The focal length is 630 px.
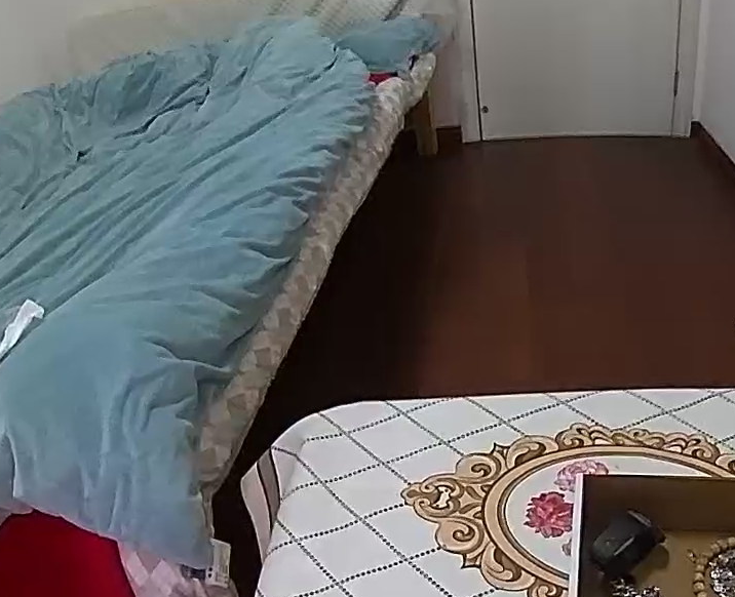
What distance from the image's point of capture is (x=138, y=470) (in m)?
0.54

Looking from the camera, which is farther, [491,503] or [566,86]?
[566,86]

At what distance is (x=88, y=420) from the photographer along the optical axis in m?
0.55

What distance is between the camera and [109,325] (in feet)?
2.03

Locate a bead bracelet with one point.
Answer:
[734,574]

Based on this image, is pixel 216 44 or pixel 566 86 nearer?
pixel 216 44

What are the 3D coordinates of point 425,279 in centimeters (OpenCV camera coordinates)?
(15.3, -5.0, 169.3)

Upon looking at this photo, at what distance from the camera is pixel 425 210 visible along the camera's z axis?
2.05m

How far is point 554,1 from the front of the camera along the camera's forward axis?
7.009 feet

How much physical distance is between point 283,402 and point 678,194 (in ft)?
4.68

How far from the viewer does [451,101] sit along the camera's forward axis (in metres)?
2.46

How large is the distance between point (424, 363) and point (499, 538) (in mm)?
907

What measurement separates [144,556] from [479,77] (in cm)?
220.9

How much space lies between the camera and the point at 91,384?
0.57 meters

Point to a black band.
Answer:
(626, 539)

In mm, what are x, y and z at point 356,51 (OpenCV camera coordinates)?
(-73, -756, 1840)

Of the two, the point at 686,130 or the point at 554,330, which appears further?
the point at 686,130

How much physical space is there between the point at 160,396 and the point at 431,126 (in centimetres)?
203.9

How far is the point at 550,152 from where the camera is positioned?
2.32 m
